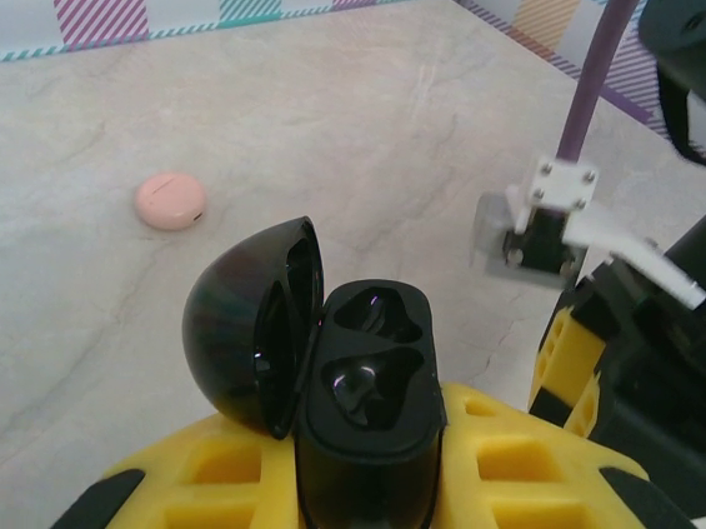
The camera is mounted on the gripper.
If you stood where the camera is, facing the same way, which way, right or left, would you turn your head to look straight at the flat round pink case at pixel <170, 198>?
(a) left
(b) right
a
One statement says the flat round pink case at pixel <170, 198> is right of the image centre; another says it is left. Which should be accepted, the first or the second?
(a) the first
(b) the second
b
